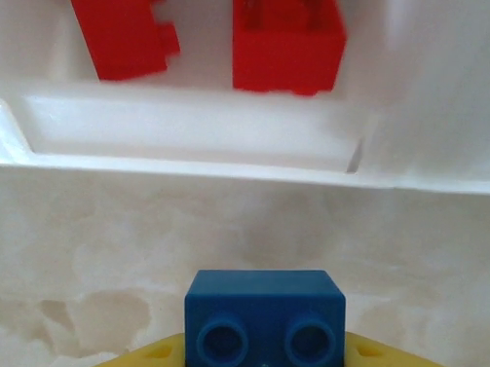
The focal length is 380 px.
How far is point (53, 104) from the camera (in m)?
0.095
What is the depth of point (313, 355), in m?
0.079
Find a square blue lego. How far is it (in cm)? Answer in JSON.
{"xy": [265, 333], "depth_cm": 7.6}
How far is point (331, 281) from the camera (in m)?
0.085
